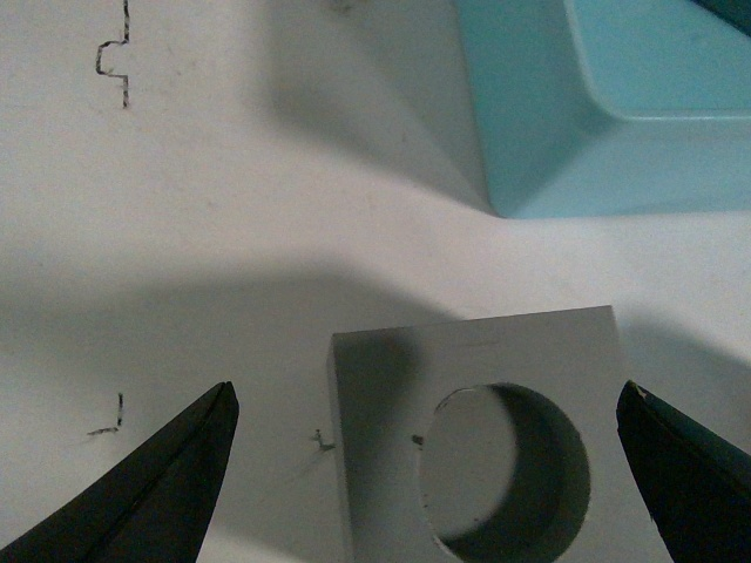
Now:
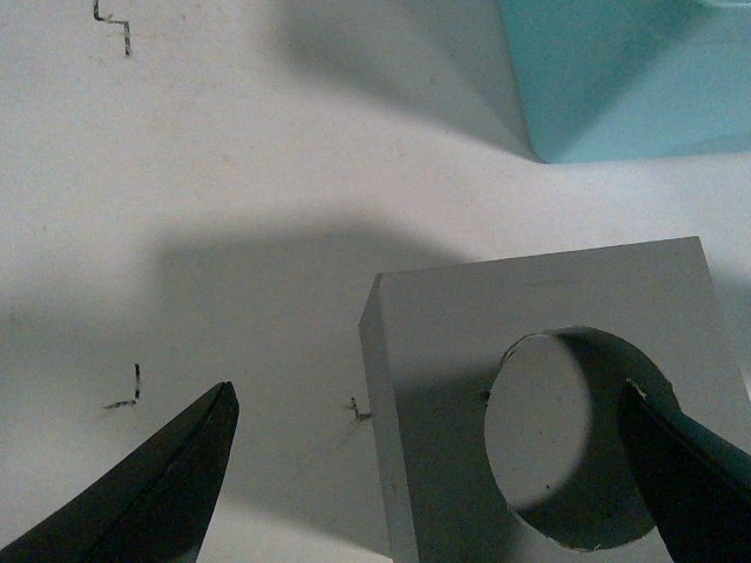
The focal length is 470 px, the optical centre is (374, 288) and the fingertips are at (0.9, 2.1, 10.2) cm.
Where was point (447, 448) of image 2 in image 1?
[385, 486]
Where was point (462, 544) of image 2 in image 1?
out of view
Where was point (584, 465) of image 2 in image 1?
[507, 501]
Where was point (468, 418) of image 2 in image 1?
[405, 459]
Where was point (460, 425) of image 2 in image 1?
[397, 466]
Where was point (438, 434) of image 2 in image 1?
[378, 473]
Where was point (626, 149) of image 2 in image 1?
[574, 210]
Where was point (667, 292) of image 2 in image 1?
[583, 356]
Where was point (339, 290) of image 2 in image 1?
[310, 330]
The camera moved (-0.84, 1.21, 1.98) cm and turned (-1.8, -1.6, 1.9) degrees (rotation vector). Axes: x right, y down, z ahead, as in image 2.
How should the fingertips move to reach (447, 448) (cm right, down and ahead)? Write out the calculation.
Same point in image 1: (385, 486)
Lens distortion: small
With the camera's turn undone = (385, 486) rotated by (1.8, 1.6, -1.9) degrees = (404, 468)
Parallax in x = 404 - 447 = -43 px
Pixels from centre = 404 - 374 = 30 px
Depth = (focal length * move right - pixels from centre * move ahead) / parallax = (470 * (-0.84) - 30 * 1.98) / (-43) = (-394.8 - 59.4) / (-43) = -454.2 / (-43) = 10.6 cm
Right of the camera = (x - centre x) * depth / focal length = (447 - 374) * 10.6 / 470 = 1.6 cm
Down from the camera = (y - centre y) * depth / focal length = (448 - 288) * 10.6 / 470 = 3.6 cm
From the fingertips = (right, down, depth) - fingertips = (1.6, 3.6, 10.6) - (0.9, 2.1, 10.2) = (0.7, 1.5, 0.4) cm
Between the fingers? maybe
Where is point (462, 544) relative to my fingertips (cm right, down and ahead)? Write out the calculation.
Same point in image 1: out of view, so can't triangulate
Depth: about 10.0 cm
Right of the camera = (x - centre x) * depth / focal length = (462 - 374) * 10.0 / 470 = 1.9 cm
Down from the camera = (y - centre y) * depth / focal length = (544 - 288) * 10.0 / 470 = 5.4 cm
From the fingertips = (right, down, depth) - fingertips = (1.9, 5.4, 10.0) - (0.9, 2.1, 10.2) = (1.0, 3.3, -0.2) cm
Between the fingers? no
